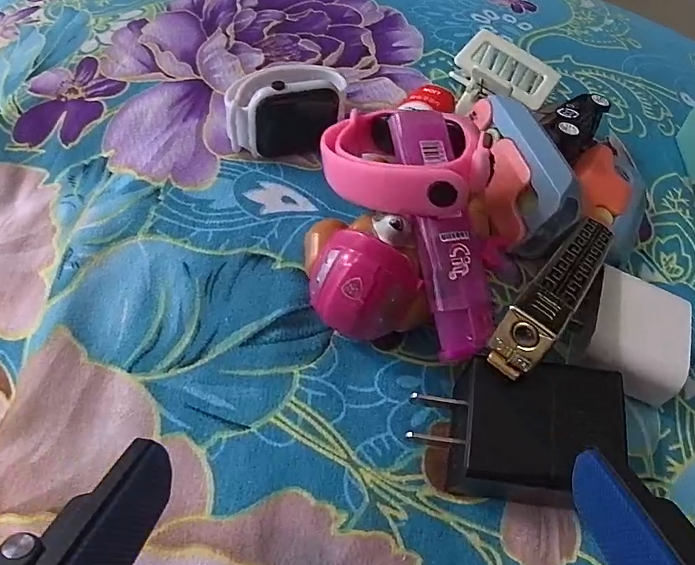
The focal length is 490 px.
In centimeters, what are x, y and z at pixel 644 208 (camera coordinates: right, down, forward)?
(14.4, -3.7, 20.2)

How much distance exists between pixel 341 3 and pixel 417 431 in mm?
276

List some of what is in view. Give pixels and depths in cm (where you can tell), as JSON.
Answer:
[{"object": "pink watch", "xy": [399, 165]}, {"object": "floral cloth", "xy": [45, 299], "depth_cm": 15.6}, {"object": "gold-and-black patterned lighter", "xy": [553, 299], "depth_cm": 12.7}, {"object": "white charger block", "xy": [644, 342], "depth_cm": 14.5}, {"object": "purple stick", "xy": [455, 291], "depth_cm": 14.1}, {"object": "black plug adapter", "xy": [541, 429], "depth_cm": 12.5}]

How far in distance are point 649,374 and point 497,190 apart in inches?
3.67

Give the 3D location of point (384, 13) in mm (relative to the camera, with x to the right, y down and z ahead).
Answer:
(22, -178, 284)

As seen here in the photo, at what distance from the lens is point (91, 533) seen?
0.231 ft

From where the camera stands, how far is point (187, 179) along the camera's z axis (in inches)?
7.64

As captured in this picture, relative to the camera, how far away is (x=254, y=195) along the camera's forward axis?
0.19 meters

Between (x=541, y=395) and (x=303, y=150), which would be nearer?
(x=541, y=395)

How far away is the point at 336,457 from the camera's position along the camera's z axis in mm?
139

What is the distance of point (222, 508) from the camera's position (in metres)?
0.13

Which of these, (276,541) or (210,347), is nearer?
(276,541)

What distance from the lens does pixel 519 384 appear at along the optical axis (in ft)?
0.43

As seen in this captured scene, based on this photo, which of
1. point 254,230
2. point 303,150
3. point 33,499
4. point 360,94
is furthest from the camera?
point 360,94

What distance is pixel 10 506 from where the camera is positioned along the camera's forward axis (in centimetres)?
11.8

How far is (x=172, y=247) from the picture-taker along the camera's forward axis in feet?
0.57

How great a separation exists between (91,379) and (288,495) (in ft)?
0.25

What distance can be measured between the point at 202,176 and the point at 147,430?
0.11 meters
